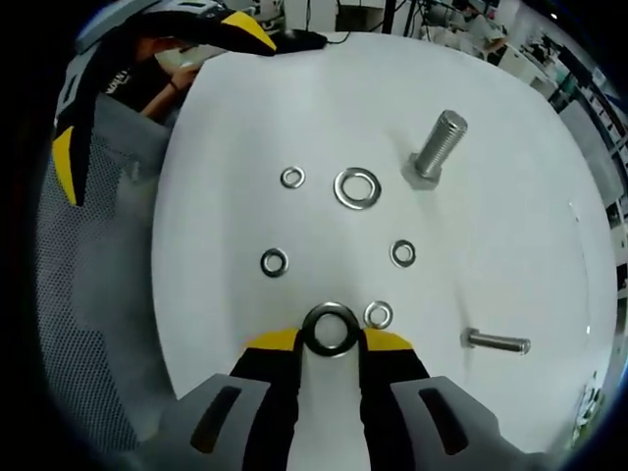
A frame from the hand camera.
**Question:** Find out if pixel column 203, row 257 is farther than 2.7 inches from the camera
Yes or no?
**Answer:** Yes.

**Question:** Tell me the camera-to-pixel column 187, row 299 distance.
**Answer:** About 5.1 inches.

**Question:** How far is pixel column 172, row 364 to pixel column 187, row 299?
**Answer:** About 2.4 inches.

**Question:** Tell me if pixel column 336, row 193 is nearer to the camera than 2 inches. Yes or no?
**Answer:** No.

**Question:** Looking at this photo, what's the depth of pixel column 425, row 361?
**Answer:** About 4.5 inches.

